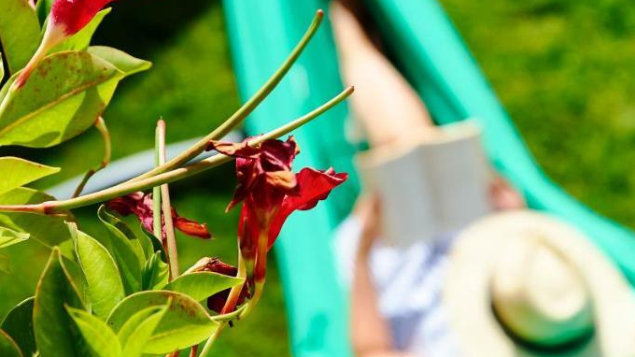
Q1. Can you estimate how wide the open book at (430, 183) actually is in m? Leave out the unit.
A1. 0.22

